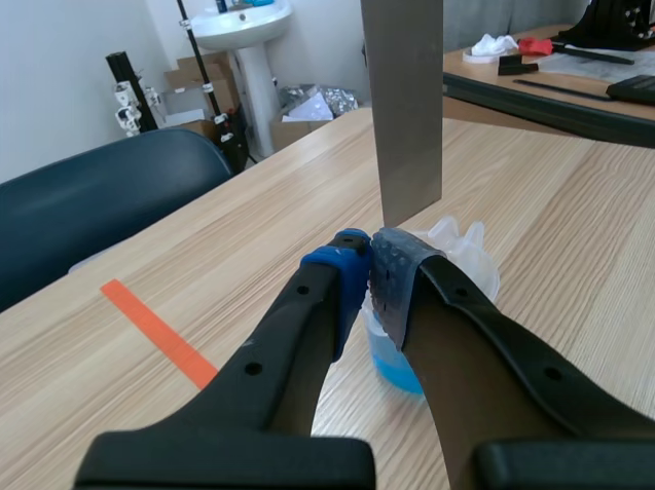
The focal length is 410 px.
Where in the image can you see a black stand?
<121, 69>
Which sits further from the lens, point <106, 181> or the white pedestal basin at <243, 23>?
the white pedestal basin at <243, 23>
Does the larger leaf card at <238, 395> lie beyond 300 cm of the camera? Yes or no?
not found
